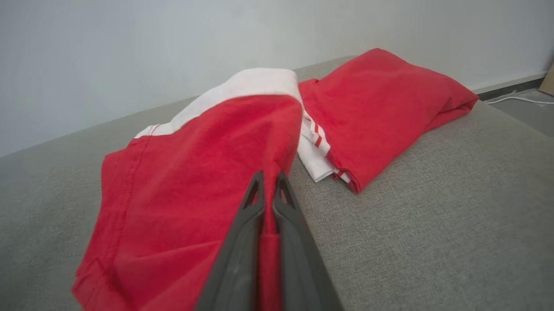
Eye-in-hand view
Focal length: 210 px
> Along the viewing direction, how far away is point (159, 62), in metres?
around 0.534 metres
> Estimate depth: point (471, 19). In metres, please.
around 0.604 metres
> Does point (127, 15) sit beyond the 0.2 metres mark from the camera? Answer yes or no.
yes
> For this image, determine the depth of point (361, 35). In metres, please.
around 0.584 metres
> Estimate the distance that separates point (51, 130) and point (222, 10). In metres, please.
around 0.571 metres
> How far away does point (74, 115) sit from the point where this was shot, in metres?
around 0.566 metres
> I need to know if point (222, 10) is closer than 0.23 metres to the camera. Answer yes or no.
no
